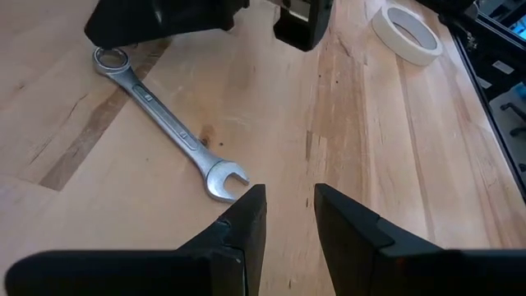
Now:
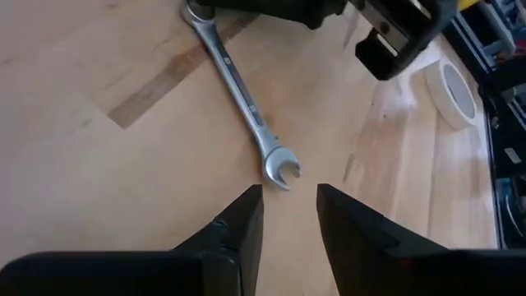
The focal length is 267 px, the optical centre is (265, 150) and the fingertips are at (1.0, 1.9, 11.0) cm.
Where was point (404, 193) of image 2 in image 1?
[380, 146]
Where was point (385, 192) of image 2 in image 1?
[358, 153]
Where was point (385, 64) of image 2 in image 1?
[305, 35]
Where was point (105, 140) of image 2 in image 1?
[43, 207]
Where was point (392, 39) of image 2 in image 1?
[300, 10]
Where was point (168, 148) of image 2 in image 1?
[109, 194]
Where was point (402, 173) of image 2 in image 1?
[371, 127]
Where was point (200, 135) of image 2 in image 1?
[137, 172]
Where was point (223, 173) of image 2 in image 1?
[170, 201]
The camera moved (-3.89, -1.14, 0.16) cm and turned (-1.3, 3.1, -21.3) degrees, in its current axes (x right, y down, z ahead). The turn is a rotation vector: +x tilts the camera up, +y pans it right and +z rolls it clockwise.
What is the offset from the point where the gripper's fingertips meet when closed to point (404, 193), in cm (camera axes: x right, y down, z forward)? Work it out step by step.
Match in image 1: (380, 146)
Lens distortion: small
With the camera's turn undone = (380, 146) rotated by (1.3, -3.1, 21.3) degrees = (358, 179)
Shift in x = 358 - 404 = -46 px
Pixels from centre = 358 - 265 = 93 px
Depth = (focal length * move right - pixels from centre * move ahead) / shift = (267 * (-3.89) - 93 * 0.16) / (-46) = (-1038.63 - 14.88) / (-46) = -1053.51 / (-46) = 22.9 cm
Right of the camera = (x - centre x) * depth / focal length = (404 - 265) * 22.9 / 267 = 11.9 cm
Down from the camera = (y - centre y) * depth / focal length = (193 - 150) * 22.9 / 267 = 3.7 cm
Offset = (right, down, depth) - fingertips = (11.9, 3.7, 22.9) - (1.0, 1.9, 11.0) = (10.9, 1.8, 11.9) cm
Between the fingers? no
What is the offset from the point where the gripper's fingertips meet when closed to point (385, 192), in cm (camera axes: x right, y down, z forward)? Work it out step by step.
Match in image 1: (358, 153)
Lens distortion: small
With the camera's turn undone = (358, 153) rotated by (1.3, -3.1, 21.3) degrees = (336, 177)
Shift in x = 336 - 385 = -49 px
Pixels from centre = 336 - 265 = 71 px
Depth = (focal length * move right - pixels from centre * move ahead) / shift = (267 * (-3.89) - 71 * 0.16) / (-49) = (-1038.63 - 11.36) / (-49) = -1049.99 / (-49) = 21.4 cm
Right of the camera = (x - centre x) * depth / focal length = (385 - 265) * 21.4 / 267 = 9.6 cm
Down from the camera = (y - centre y) * depth / focal length = (192 - 150) * 21.4 / 267 = 3.4 cm
Offset = (right, down, depth) - fingertips = (9.6, 3.4, 21.4) - (1.0, 1.9, 11.0) = (8.6, 1.5, 10.4) cm
Between the fingers? no
